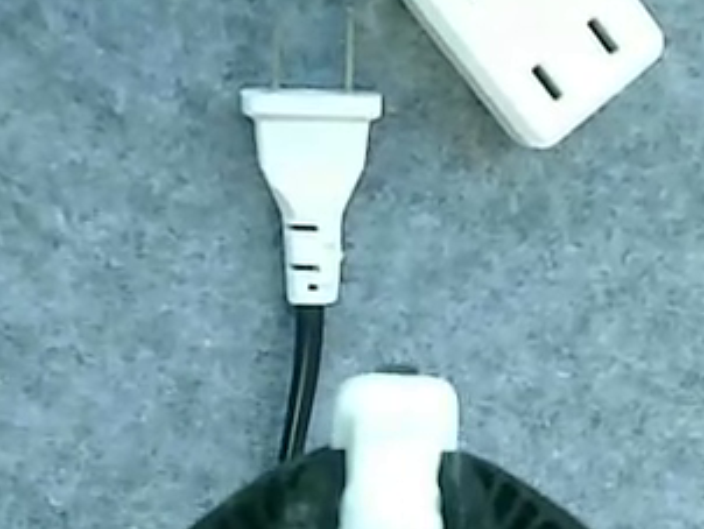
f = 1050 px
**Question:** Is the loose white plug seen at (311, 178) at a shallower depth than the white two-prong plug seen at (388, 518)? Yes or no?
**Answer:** No.

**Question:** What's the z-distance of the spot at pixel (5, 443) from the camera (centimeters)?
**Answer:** 20.5 cm.

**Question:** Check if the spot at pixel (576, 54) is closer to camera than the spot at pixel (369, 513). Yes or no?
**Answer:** No.

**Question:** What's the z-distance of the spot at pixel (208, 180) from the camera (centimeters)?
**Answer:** 19.6 cm.

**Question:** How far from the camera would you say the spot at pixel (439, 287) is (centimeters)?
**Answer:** 20.3 cm.

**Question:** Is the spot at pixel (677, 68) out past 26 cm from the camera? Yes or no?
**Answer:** No.

